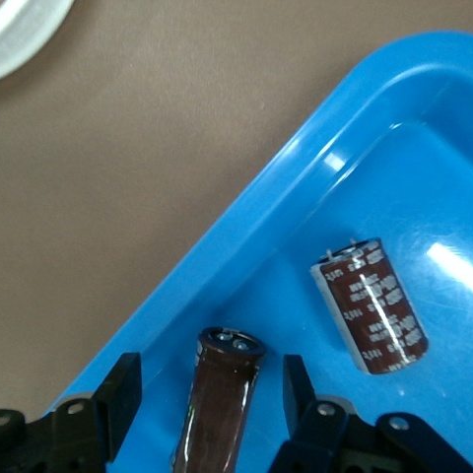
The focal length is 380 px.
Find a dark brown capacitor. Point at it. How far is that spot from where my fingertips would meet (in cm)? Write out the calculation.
Where the fingertips would meet: pixel (210, 385), depth ≈ 16.4 cm
Dark brown capacitor: pixel (357, 281), depth ≈ 13.8 cm
Forward = object depth - fingertip depth = 13.8 - 16.4 = -2.6 cm
Right of the fingertips ≈ 5.5 cm
Down from the fingertips ≈ -4.8 cm
Straight-line distance = sqrt(forward^2 + right^2 + down^2) = sqrt((-2.6)^2 + 5.5^2 + (-4.8)^2) = 7.7 cm
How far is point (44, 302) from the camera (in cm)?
19.1
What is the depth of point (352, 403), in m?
0.165
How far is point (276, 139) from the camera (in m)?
0.168
